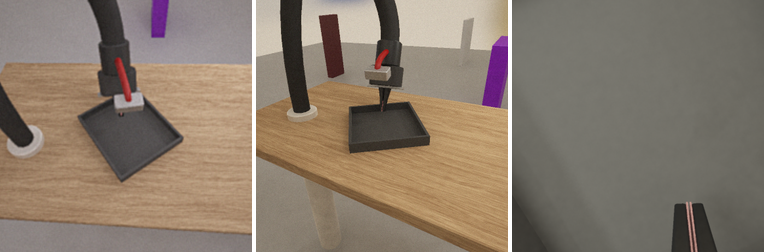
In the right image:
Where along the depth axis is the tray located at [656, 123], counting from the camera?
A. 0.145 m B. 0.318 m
A
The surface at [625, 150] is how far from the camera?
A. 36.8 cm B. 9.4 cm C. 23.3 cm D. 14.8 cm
D
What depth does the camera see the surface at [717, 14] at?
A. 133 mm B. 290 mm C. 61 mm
A
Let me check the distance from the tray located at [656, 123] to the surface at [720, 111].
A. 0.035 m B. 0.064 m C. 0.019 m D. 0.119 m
A
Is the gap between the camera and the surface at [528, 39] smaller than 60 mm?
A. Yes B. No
B
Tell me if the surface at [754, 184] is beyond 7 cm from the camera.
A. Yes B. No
A
